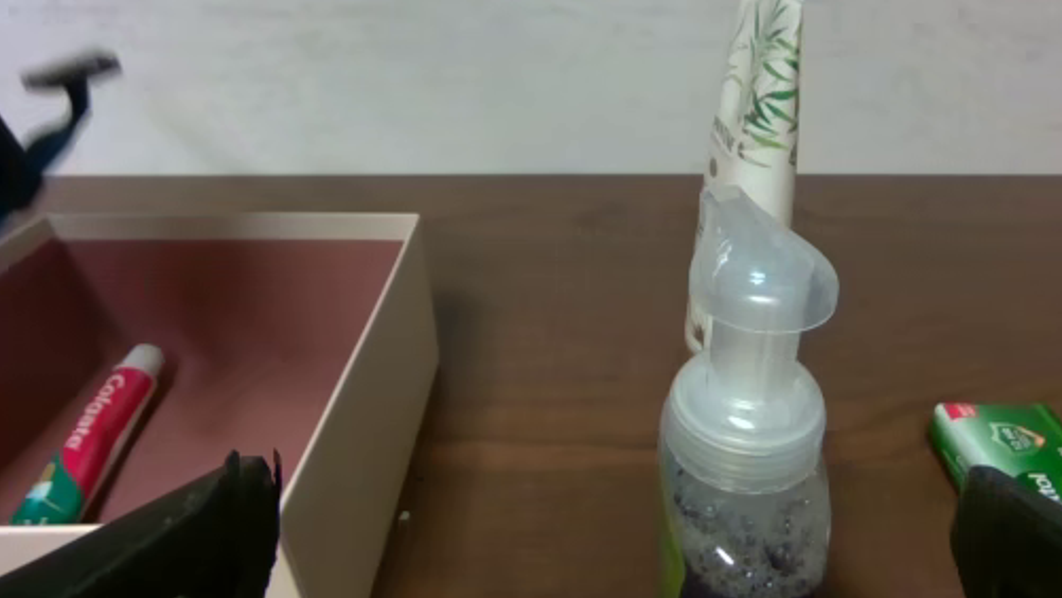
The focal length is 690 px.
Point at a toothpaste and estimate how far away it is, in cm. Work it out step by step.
Pixel: (60, 495)
Opposite edges: (73, 428), (118, 458)
Size in the image = sqrt((118 - 73)^2 + (458 - 428)^2) = 54 px
Real size ≈ 2.3 cm
Depth = focal length * real size / size in the image = 690 * 2.3 / 54 = 29.4 cm
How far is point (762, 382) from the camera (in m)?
0.163
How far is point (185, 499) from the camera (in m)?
0.078
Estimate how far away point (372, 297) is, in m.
0.362
